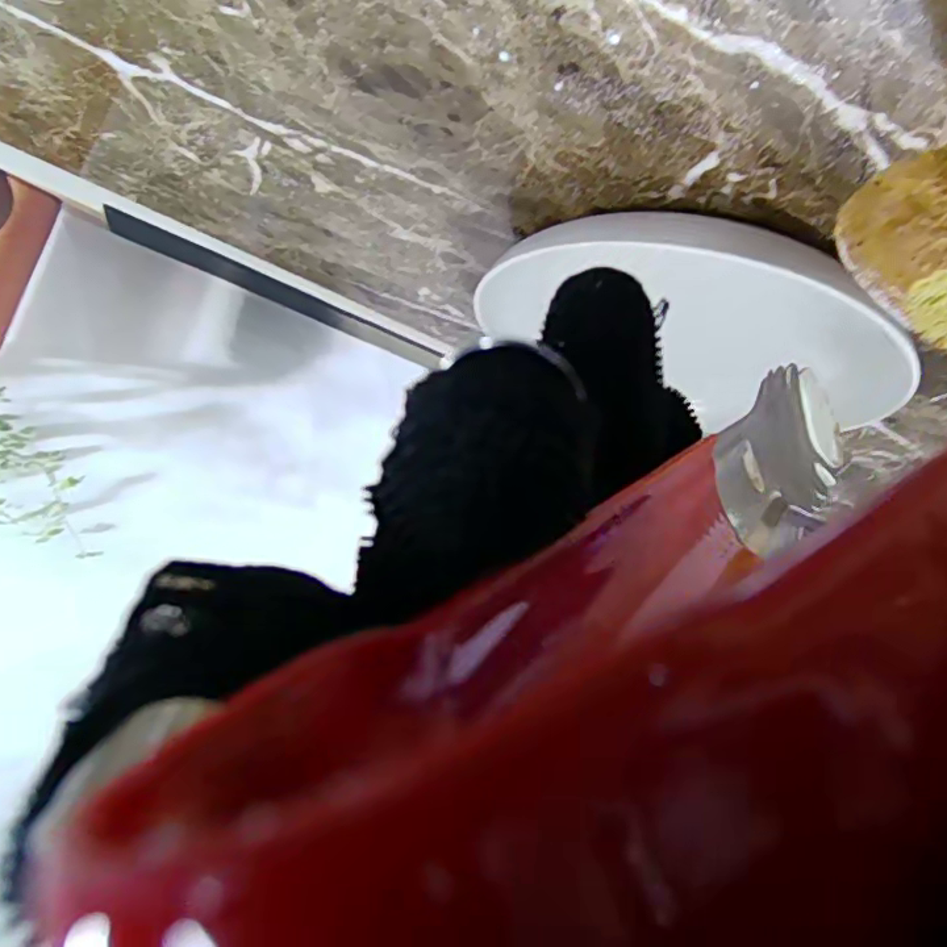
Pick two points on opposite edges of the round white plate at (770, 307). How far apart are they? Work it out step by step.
Actual span: about 22.7 cm
Edge pixels: (529, 238), (904, 403)
Span in pixels = sqrt((904 - 529)^2 + (403 - 238)^2) = 410 px
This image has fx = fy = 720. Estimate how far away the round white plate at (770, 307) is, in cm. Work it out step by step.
Depth = focal length * actual span / span in pixels = 720 * 22.7 / 410 = 39.9 cm
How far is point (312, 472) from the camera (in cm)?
66.4
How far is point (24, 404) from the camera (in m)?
0.550
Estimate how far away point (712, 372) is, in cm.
47.1
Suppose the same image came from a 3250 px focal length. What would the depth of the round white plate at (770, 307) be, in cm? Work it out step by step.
Depth = focal length * actual span / span in pixels = 3250 * 22.7 / 410 = 179.9 cm
